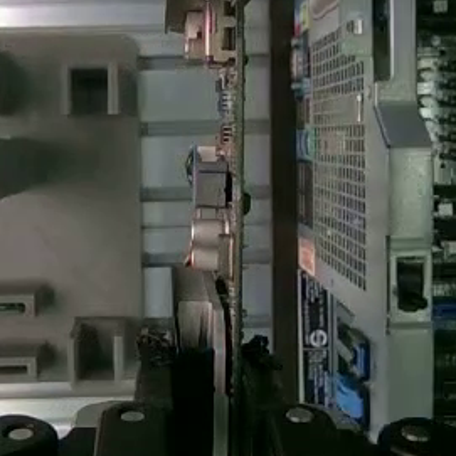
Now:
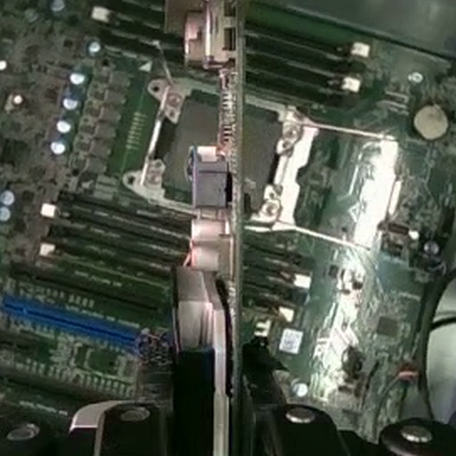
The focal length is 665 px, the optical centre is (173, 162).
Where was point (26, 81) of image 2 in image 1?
hidden
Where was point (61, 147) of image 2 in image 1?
hidden
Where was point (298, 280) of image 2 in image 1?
out of view
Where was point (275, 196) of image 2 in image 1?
out of view
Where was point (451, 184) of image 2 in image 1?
out of view
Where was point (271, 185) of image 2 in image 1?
out of view
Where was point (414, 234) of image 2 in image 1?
out of view
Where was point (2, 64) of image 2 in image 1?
hidden
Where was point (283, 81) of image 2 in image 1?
out of view
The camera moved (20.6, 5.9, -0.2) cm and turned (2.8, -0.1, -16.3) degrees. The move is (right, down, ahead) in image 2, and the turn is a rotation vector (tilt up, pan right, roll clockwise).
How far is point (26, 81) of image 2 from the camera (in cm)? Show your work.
Same point in image 1: hidden, so can't triangulate
Estimated depth ≈ 38.7 cm
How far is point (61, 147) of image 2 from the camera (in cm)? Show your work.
Same point in image 1: hidden, so can't triangulate
Estimated depth ≈ 37.8 cm
